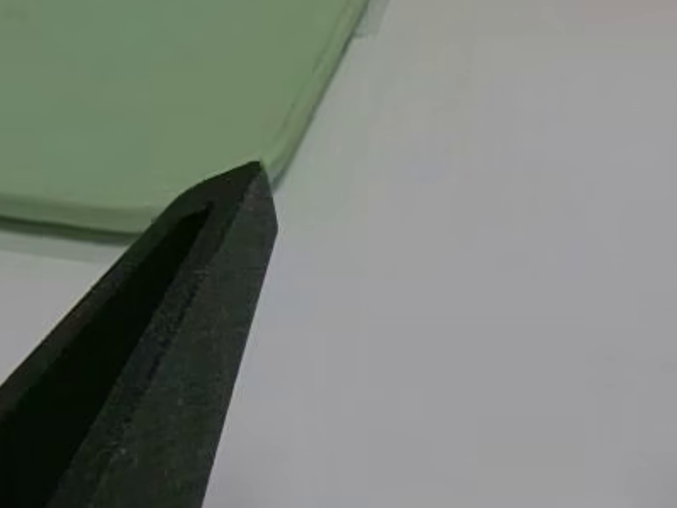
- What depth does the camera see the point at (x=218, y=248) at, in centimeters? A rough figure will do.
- 11 cm
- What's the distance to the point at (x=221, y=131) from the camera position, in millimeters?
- 305 mm
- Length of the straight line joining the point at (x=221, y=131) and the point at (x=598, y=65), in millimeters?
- 112 mm
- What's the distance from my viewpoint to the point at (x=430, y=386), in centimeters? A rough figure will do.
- 24 cm
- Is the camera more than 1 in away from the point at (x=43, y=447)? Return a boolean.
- true
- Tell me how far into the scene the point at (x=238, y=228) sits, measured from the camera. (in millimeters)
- 112 mm
